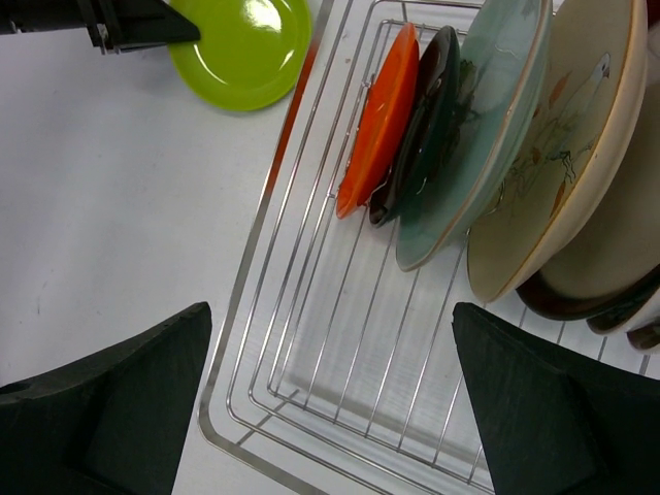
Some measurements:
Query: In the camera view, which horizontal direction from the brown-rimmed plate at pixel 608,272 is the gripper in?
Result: left
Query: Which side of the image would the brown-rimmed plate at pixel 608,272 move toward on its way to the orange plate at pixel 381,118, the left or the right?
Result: left
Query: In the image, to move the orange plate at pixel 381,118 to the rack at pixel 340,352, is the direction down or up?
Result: down
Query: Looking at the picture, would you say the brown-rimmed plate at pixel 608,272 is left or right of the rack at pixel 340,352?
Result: right
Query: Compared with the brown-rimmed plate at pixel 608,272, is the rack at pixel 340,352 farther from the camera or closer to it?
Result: farther
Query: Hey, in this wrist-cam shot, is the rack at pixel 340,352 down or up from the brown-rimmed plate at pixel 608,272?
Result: down
